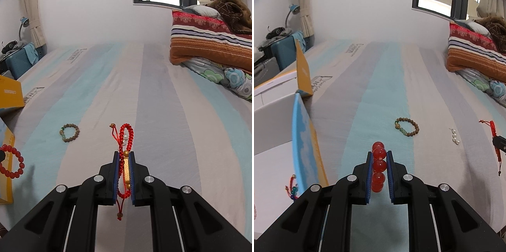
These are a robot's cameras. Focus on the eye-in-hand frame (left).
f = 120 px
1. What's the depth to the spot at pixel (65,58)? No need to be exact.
around 77 cm
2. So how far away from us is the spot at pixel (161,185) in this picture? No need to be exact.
around 7 cm
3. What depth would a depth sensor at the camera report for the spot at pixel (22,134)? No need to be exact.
around 29 cm
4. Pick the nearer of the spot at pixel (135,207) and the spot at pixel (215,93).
the spot at pixel (135,207)
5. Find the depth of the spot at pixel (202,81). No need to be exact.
around 52 cm
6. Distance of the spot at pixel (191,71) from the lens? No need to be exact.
around 60 cm
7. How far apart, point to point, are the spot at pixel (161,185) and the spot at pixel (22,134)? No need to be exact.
around 42 cm
